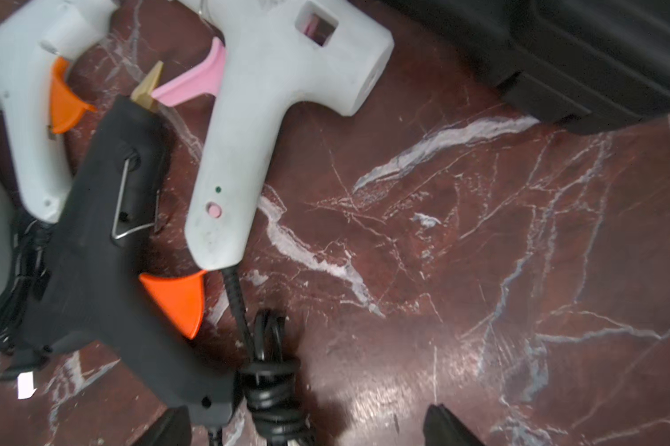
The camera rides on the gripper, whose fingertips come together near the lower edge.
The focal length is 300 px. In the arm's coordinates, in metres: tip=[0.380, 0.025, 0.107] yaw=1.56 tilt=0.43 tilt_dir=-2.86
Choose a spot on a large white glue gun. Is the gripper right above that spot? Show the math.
Large white glue gun: at (11, 75)
Going straight down, the gripper lands at: (326, 330)
Error right in the picture ≈ -0.180 m
Error up in the picture ≈ 0.140 m
Picture right, in the arm's axes = (cos(yaw), sin(yaw)) = (cos(1.56), sin(1.56)) = (0.011, 1.000)
Picture up, in the arm's axes = (-sin(yaw), cos(yaw)) = (-1.000, 0.011)
Move = error right · picture right + error up · picture up = -0.180 · (0.011, 1.000) + 0.140 · (-1.000, 0.011) = (-0.142, -0.178) m
Goal = tip + move = (0.380, 0.025) + (-0.142, -0.178) = (0.238, -0.153) m
Length of the move = √((-0.142)² + (-0.178)²) = 0.228 m
Lined up (within 0.02 m)? 0.228 ≥ 0.02, so no
